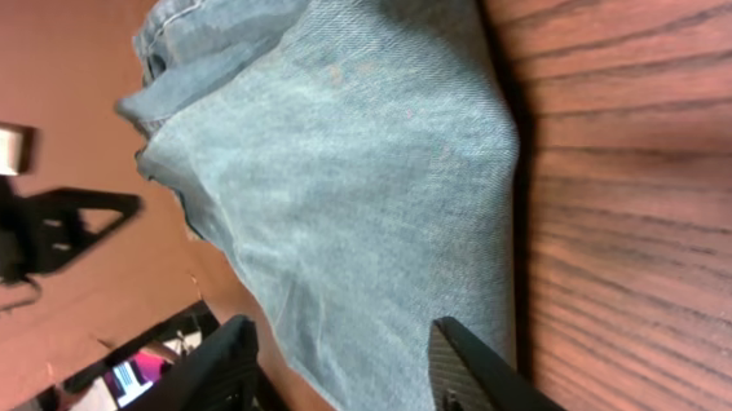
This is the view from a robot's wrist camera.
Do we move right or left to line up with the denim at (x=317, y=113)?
left
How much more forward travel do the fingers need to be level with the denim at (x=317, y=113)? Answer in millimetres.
99
